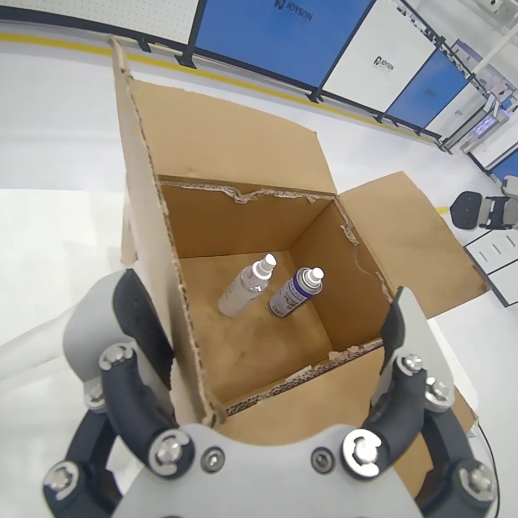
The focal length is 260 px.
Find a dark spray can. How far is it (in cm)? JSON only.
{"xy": [294, 292], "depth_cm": 37.6}
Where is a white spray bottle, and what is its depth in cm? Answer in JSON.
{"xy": [247, 285], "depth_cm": 32.2}
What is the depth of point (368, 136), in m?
2.857
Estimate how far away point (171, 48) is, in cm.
181.2
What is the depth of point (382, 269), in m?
0.375
